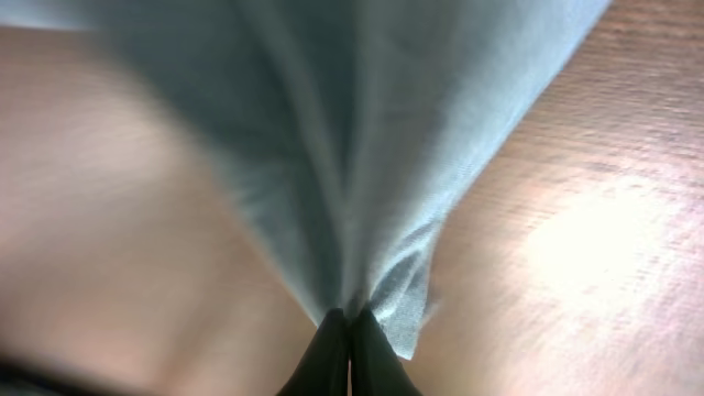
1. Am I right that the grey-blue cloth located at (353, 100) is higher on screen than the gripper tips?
Yes
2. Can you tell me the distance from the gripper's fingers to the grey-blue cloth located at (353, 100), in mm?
Approx. 61 mm
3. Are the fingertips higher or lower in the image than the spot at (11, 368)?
Higher
